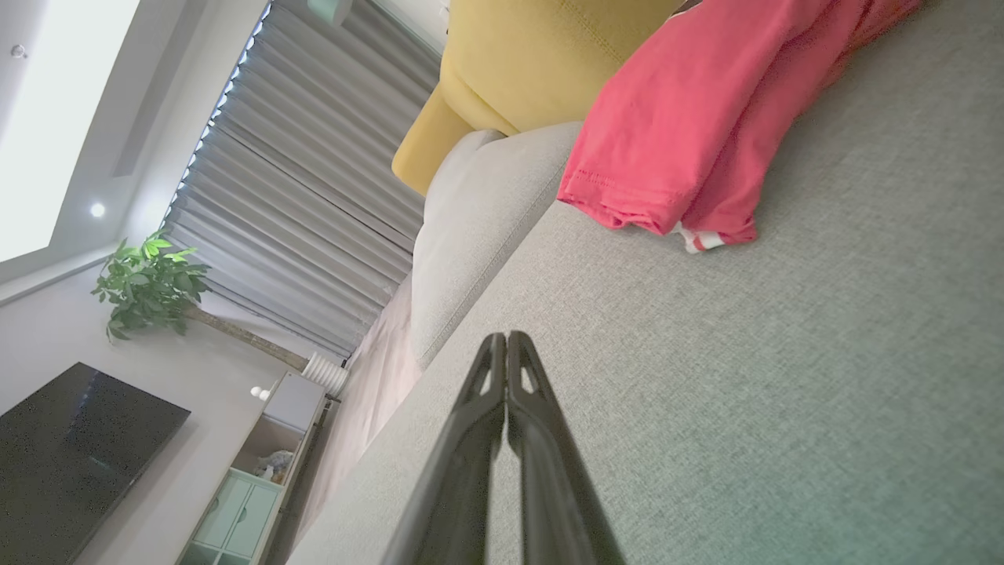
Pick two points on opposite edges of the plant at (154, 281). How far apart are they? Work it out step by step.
Actual size: about 77.3 cm
Opposite edges: (122, 339), (173, 247)
Size in the image = sqrt((173 - 122)^2 + (339 - 247)^2) = 105 px
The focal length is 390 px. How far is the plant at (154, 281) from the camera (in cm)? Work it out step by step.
Distance = focal length * actual size / size in the image = 390 * 77.3 / 105 = 287.1 cm
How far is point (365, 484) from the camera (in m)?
0.420
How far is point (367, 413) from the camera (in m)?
2.232
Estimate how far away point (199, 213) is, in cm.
342.3
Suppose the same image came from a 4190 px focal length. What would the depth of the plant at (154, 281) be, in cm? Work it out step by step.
Distance = focal length * actual size / size in the image = 4190 * 77.3 / 105 = 3084.6 cm
